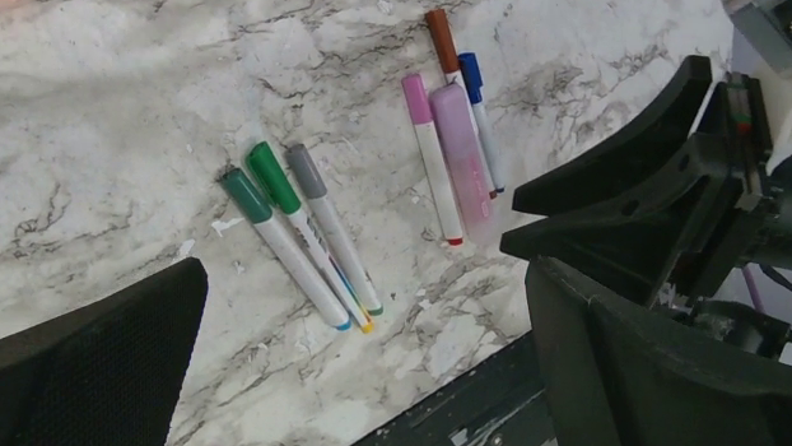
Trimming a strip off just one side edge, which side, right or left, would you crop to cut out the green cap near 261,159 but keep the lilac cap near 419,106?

left

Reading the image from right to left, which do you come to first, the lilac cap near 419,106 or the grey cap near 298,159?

the lilac cap

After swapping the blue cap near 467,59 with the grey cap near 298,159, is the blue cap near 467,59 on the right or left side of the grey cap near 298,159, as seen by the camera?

left

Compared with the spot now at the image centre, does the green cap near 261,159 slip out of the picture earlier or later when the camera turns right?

earlier

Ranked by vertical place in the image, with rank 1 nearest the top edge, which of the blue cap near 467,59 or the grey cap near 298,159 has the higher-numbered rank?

the grey cap

